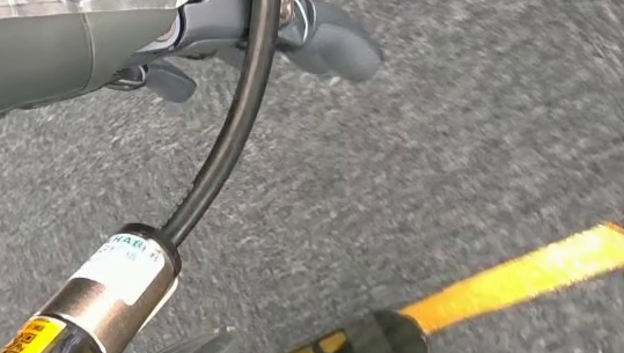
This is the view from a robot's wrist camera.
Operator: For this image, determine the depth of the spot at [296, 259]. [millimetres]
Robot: 733
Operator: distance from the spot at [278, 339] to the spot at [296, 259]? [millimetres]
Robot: 123
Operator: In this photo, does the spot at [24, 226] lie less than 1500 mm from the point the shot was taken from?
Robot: Yes.
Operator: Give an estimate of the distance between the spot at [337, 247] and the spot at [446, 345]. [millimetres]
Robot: 189
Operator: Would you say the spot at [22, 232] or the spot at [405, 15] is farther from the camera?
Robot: spot at [22, 232]
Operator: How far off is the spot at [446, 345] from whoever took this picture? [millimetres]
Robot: 674
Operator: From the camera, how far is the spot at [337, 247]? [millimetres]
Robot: 719
